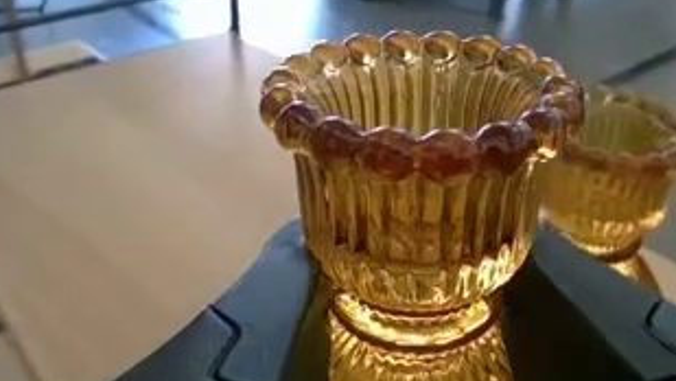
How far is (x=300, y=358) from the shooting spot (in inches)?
2.74

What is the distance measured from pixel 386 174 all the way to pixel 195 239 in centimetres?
20.8

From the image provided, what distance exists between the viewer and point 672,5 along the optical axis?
3.413 m

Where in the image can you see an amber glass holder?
(416, 182)

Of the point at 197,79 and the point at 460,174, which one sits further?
the point at 197,79

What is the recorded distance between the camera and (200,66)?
0.404 m

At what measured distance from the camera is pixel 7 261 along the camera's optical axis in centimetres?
26.0

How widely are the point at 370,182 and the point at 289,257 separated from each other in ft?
0.067

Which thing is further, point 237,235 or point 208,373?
point 237,235

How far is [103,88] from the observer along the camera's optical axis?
379mm

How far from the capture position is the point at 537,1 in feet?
11.384

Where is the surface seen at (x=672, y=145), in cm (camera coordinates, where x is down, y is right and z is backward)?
(-1.0, 7.4, -15.5)

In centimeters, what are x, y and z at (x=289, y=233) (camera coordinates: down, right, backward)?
(0.6, -0.6, -9.8)

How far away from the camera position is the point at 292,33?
308.4 cm

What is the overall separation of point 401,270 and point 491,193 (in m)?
0.014

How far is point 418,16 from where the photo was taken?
3.270 meters

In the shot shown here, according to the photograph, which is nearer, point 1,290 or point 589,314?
point 589,314

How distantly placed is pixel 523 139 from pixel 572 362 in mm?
24
